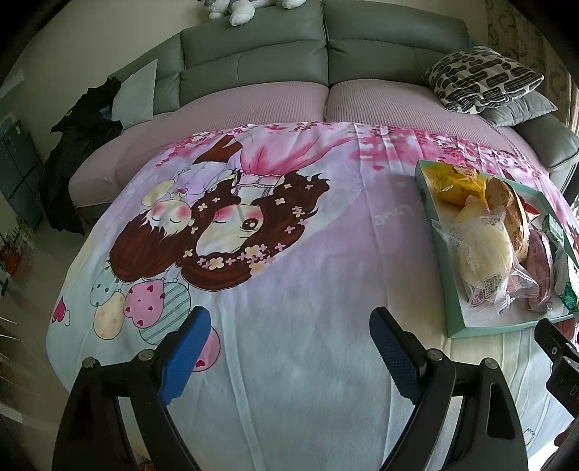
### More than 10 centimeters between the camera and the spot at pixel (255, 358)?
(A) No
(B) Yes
B

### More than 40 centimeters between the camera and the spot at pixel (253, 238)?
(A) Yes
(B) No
B

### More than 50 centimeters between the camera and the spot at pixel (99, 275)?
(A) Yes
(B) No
B

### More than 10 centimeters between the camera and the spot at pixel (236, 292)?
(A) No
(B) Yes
B

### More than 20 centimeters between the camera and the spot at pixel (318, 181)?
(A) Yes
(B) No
A

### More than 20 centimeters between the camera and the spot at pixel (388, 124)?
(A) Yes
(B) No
A

